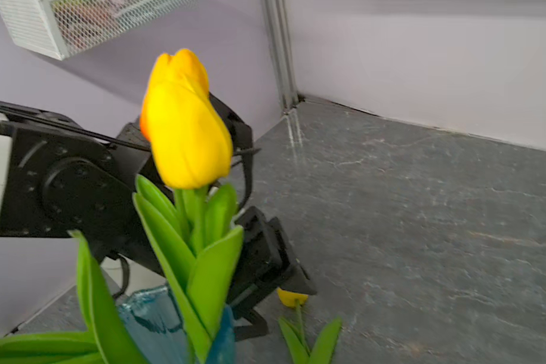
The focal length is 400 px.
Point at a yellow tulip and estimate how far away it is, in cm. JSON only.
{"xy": [183, 128], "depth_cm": 16.0}
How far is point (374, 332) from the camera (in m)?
0.418
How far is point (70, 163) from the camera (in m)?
0.199
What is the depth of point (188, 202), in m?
0.185
